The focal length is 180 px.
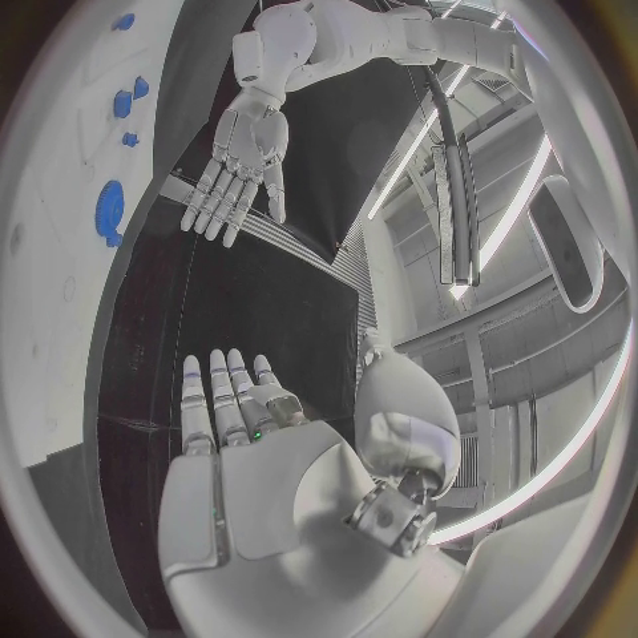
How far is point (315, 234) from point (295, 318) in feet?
1.56

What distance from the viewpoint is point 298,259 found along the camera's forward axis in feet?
3.65

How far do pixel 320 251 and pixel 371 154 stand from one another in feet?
2.04

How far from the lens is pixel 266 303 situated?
90.6cm

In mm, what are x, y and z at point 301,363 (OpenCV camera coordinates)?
(-64, 194, 937)

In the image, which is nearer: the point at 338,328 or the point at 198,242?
the point at 198,242

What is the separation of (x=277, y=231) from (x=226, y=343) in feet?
2.12

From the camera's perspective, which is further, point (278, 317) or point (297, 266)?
point (297, 266)

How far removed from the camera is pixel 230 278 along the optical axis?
0.82 metres

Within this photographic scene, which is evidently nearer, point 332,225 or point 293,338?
point 293,338

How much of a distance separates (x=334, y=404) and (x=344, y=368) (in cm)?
20.1

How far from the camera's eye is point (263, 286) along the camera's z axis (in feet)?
3.02

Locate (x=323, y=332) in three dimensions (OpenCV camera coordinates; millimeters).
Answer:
(64, 73, 1079)

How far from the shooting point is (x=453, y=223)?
1.270 feet

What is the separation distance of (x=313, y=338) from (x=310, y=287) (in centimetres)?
25.9

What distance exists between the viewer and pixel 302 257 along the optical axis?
3.803 ft

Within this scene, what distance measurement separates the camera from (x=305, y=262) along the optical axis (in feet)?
3.74

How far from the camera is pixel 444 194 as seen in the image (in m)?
0.39

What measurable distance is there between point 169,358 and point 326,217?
1.04 meters

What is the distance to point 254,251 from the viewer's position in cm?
93.5

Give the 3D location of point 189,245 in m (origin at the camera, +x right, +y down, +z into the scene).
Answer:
(-0.598, -0.282, 0.719)
